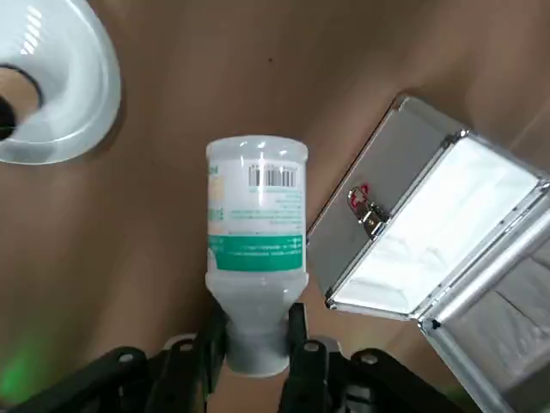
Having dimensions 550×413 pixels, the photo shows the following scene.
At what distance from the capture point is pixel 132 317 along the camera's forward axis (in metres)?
0.51

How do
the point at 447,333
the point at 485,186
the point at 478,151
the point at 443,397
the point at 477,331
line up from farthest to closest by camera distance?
the point at 447,333 → the point at 477,331 → the point at 485,186 → the point at 478,151 → the point at 443,397

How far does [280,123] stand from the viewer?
38.3 cm

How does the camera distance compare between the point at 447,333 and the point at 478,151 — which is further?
the point at 447,333

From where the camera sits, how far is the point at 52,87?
308mm

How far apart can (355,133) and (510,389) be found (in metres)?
0.36

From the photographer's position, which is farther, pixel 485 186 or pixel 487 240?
pixel 487 240

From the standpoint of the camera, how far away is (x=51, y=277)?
43.8 centimetres

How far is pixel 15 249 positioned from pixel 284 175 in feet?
1.39

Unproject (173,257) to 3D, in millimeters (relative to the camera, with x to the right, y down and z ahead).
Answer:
(-144, 65, 463)

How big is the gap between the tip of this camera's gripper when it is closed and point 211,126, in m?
0.26

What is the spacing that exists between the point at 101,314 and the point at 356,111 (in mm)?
461

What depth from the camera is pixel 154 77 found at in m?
0.33

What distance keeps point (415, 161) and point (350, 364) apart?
0.908 feet

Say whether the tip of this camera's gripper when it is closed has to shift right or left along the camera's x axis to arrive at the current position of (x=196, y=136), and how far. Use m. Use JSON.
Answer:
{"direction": "left", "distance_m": 0.081}

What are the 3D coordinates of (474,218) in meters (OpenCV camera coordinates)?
(0.227, 0.008, 0.379)

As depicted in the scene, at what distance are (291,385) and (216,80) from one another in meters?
0.32

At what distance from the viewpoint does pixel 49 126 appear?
32.6 cm

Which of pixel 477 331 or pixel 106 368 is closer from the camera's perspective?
pixel 106 368

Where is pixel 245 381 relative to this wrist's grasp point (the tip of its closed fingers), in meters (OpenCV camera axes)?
(-0.058, 0.309, 0.545)

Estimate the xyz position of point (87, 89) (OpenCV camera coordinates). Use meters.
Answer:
(-0.180, -0.115, 0.314)

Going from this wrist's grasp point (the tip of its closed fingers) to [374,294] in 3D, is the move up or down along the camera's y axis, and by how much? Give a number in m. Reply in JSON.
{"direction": "down", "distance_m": 0.056}

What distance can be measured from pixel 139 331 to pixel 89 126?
1.151 feet

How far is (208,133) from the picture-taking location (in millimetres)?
372

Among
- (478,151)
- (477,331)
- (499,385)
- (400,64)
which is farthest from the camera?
(477,331)

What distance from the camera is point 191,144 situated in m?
0.38

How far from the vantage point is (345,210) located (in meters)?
0.42
